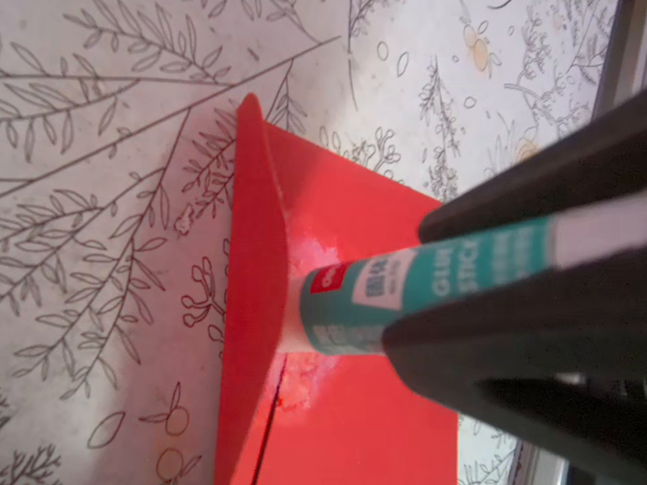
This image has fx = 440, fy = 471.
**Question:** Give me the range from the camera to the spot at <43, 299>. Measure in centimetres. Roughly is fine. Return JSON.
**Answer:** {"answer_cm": 8}

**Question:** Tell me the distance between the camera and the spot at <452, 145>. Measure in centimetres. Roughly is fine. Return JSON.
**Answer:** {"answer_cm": 19}

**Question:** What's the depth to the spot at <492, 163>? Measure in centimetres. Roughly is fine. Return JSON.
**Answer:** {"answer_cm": 21}

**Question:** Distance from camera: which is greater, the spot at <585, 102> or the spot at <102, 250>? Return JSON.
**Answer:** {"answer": "spot at <585, 102>"}

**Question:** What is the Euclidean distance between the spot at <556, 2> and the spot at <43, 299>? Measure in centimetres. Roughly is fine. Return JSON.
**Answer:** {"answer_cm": 30}

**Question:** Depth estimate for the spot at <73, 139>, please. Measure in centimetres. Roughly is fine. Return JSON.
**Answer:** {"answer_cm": 8}

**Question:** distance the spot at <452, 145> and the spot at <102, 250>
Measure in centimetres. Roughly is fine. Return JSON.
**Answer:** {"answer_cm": 15}

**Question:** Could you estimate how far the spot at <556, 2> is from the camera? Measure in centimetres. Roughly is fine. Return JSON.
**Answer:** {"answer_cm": 28}

